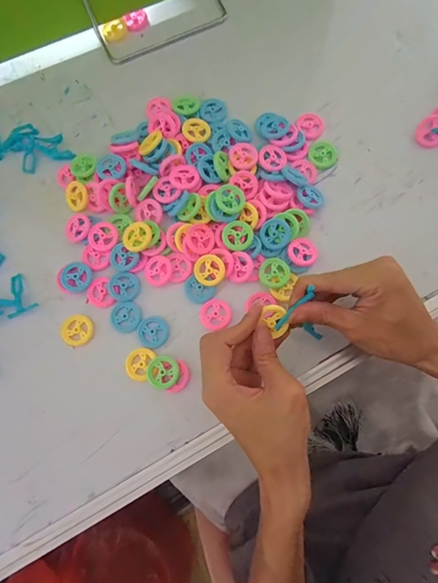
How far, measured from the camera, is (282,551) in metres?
0.23

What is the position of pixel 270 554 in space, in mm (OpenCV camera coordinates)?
(37, 189, 238)

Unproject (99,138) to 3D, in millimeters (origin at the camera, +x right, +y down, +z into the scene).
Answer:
(-130, -168, 361)

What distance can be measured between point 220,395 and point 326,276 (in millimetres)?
120

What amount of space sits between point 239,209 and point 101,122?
190mm

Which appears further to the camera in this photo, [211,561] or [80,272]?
[211,561]

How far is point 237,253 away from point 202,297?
2.16 inches

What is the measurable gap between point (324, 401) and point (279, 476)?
0.747 ft

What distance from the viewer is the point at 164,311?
32.1cm

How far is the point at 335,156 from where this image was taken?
348 millimetres

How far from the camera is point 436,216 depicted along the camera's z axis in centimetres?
33.9

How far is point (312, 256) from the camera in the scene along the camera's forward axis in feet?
1.06

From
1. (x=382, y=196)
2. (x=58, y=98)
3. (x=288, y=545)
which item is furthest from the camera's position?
(x=58, y=98)

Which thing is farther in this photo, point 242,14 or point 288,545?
point 242,14

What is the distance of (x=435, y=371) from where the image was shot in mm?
259

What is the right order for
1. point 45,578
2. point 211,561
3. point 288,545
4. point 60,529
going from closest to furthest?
1. point 288,545
2. point 60,529
3. point 211,561
4. point 45,578

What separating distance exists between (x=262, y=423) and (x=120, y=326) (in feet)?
0.54

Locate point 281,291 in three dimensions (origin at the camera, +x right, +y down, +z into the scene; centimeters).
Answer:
(6.0, 0.0, 31.7)

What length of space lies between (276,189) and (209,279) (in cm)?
11.1

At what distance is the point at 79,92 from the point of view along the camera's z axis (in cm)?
37.6

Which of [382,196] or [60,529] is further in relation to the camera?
[382,196]

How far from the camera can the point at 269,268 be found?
31.7 cm

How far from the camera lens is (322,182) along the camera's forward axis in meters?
0.34
